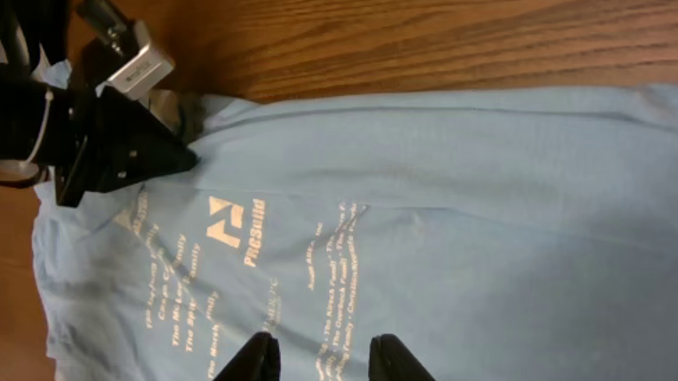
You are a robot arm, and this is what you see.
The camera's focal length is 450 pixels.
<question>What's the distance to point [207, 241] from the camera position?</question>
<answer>39.6 centimeters</answer>
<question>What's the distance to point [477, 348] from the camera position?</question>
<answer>27.2 centimeters</answer>
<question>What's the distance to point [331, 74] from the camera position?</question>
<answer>32.7 centimeters</answer>
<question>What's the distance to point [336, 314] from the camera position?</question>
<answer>32.4 centimeters</answer>
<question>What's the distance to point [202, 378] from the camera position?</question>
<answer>40.1 centimeters</answer>
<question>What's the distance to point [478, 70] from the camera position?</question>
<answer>27.1 centimeters</answer>
